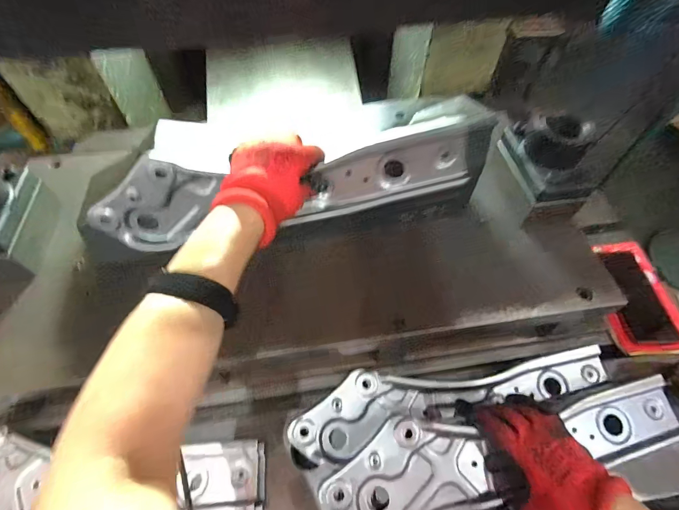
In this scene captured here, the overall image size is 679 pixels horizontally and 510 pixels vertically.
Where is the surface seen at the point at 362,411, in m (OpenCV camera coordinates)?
(0.030, 0.204, 0.468)

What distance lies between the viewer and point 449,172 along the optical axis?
41.5 cm

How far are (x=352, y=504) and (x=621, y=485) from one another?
0.877 ft

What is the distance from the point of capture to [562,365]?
50.9 centimetres

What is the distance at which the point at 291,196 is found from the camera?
0.34m

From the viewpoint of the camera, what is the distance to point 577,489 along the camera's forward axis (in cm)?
34.1

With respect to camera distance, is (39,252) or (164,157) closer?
(164,157)

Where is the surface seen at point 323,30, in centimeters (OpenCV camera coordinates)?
(-5.1, -71.9, 114.6)

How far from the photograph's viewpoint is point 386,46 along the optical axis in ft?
3.56

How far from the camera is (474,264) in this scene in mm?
505

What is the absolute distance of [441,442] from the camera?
1.363 ft

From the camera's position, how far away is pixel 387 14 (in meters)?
1.04

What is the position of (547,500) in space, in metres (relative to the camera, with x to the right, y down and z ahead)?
(0.204, 0.241, 0.351)

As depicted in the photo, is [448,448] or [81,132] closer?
[448,448]

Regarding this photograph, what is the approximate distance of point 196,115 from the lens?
46.00 inches

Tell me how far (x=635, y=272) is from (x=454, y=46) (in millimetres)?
599

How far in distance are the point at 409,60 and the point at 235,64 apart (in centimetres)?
55.8

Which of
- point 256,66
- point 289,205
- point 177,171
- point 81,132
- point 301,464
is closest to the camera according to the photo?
point 289,205

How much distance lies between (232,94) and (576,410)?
3.629 feet

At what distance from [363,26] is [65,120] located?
84.7 centimetres

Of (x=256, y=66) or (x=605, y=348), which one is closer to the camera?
(x=605, y=348)

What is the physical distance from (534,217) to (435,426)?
1.000 feet

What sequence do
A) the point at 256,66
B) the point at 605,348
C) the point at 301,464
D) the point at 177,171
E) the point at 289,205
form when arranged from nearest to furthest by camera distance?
the point at 289,205 < the point at 177,171 < the point at 301,464 < the point at 605,348 < the point at 256,66
